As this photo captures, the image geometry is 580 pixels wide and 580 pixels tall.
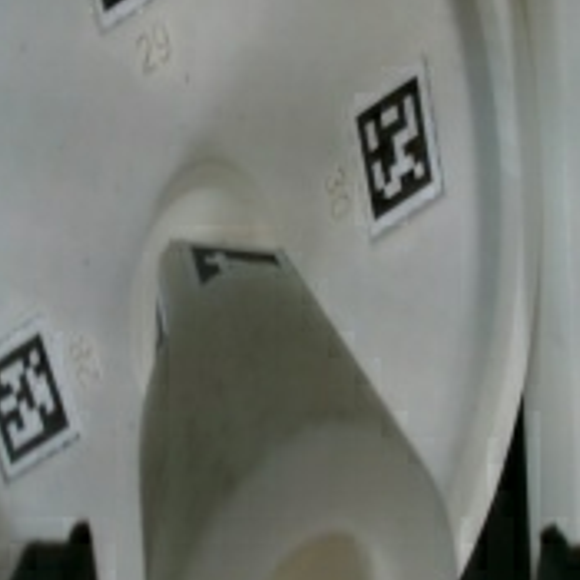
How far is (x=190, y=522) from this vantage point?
2.53 inches

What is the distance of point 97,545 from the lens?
0.17 metres

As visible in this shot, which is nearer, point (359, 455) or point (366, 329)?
point (359, 455)

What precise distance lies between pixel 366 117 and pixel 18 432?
0.404 feet

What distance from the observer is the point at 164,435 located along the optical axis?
0.08 m

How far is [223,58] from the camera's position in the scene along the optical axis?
0.15 m

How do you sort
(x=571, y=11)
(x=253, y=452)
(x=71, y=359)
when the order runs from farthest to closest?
(x=71, y=359), (x=571, y=11), (x=253, y=452)

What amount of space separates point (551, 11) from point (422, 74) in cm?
3.6

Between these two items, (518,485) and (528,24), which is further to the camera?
(518,485)

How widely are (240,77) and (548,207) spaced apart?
0.308ft

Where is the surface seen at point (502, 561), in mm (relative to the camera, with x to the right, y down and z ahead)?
(80, 58, 200)

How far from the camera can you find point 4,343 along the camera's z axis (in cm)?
16.0

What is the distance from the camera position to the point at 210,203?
154 millimetres

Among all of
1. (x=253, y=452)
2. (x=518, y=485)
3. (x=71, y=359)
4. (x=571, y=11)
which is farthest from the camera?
(x=518, y=485)

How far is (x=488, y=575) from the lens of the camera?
0.655ft

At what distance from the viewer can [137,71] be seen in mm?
152

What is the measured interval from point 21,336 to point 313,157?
0.10 metres

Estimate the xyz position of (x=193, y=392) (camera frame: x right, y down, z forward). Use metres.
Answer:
(-0.014, 0.009, 0.078)

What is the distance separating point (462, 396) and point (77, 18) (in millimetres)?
139

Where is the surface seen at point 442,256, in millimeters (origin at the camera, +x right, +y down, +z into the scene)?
(50, -6, 173)

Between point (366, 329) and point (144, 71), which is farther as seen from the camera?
point (366, 329)

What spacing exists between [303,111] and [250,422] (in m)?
0.10

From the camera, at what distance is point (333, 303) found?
172 millimetres
